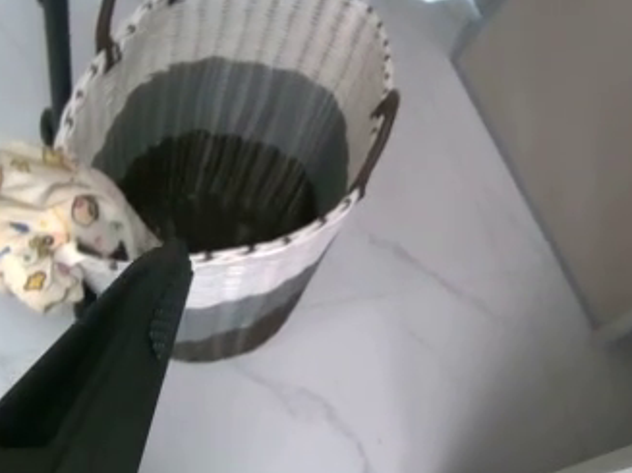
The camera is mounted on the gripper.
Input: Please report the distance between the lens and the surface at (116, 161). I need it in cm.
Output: Around 87.1 cm.
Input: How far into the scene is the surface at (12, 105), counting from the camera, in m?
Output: 1.123 m.
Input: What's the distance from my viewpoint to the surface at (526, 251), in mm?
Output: That's 1322 mm.
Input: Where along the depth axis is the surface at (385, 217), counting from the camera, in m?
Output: The surface at (385, 217) sits about 1.248 m away.
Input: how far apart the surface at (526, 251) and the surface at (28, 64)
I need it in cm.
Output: Straight line: 103.3 cm.
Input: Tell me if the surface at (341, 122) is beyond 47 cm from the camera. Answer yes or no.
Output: Yes.
